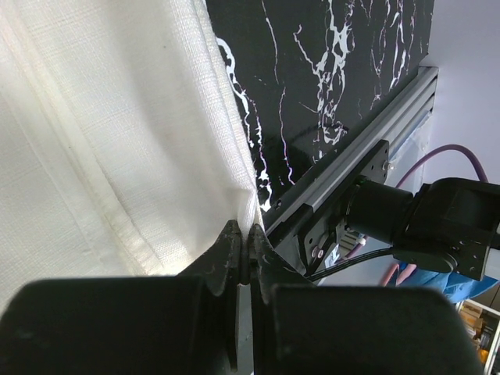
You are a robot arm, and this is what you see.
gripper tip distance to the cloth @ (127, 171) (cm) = 7
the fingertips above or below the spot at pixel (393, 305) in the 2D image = above
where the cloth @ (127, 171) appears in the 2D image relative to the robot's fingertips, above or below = above
